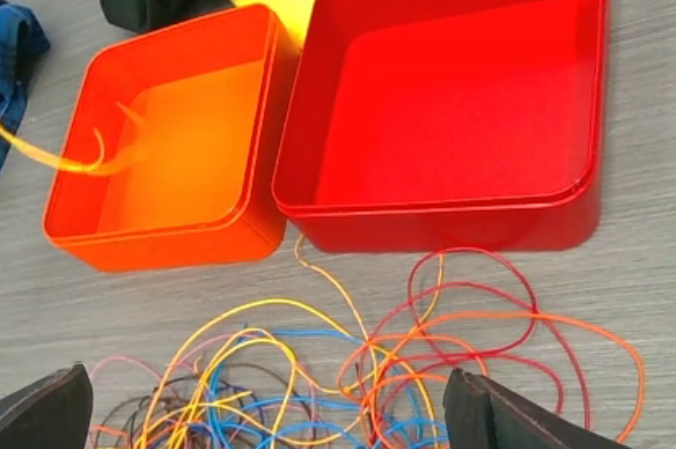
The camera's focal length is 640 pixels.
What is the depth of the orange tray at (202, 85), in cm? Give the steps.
Physical size ≈ 19.5 cm
Edge pixels: (160, 266), (179, 25)
Size in the image = √((179 − 160)² + (266 − 25)²) = 242 px
Depth = focal length × physical size ÷ size in the image = 640 × 19.5 ÷ 242 = 51.6 cm
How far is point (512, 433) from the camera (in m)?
0.115
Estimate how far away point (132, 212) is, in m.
0.529
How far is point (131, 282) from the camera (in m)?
0.507
